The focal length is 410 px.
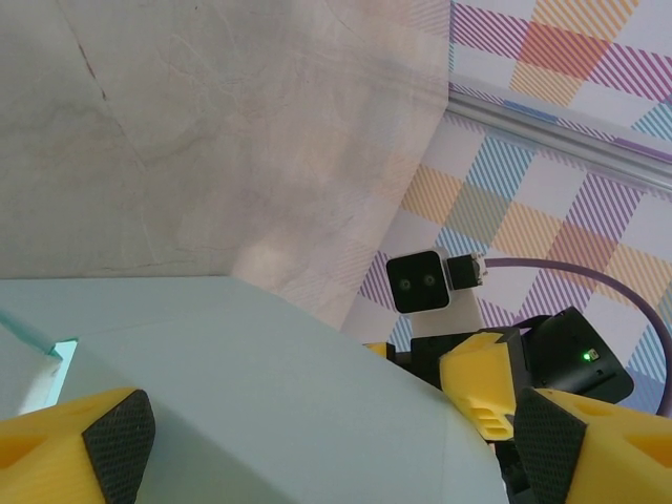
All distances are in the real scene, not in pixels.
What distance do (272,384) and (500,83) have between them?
2.073 ft

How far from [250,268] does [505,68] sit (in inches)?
19.69

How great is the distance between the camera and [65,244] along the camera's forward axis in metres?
0.138

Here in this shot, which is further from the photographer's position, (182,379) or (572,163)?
(572,163)

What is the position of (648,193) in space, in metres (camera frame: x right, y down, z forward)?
(0.510, -0.096, 0.654)

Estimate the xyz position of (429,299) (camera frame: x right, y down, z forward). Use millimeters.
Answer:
(68, 32, 281)

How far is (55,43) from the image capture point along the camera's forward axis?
0.356 feet

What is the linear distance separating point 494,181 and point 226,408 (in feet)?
2.306

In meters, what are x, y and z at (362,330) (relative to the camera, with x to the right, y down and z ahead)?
(0.060, 0.141, 0.756)

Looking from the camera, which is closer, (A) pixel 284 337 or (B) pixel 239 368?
(B) pixel 239 368

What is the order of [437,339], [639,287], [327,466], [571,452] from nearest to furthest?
[571,452]
[327,466]
[437,339]
[639,287]

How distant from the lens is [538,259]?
0.666m

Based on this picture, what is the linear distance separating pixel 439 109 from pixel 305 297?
1.264ft

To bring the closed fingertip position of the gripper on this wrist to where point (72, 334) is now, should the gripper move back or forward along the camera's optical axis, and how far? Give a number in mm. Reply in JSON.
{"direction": "forward", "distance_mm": 19}

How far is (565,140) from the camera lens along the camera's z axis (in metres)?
0.663

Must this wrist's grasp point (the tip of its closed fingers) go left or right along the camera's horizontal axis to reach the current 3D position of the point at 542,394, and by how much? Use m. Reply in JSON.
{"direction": "right", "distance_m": 0.042}

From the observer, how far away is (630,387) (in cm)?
28.8

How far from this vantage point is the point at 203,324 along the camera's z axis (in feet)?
0.521

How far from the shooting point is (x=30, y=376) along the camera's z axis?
102 mm

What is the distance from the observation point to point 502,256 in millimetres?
703

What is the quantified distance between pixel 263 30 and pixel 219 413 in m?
0.159

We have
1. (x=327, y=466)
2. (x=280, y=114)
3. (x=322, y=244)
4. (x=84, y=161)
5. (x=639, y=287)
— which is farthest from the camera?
(x=639, y=287)

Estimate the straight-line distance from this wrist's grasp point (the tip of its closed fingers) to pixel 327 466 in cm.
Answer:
2.3

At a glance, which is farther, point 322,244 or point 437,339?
point 322,244

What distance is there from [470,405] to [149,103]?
7.30 inches

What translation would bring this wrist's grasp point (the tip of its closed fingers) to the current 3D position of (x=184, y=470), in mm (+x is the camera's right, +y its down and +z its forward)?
(-34, 14, -1)

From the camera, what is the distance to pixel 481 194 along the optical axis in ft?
2.363
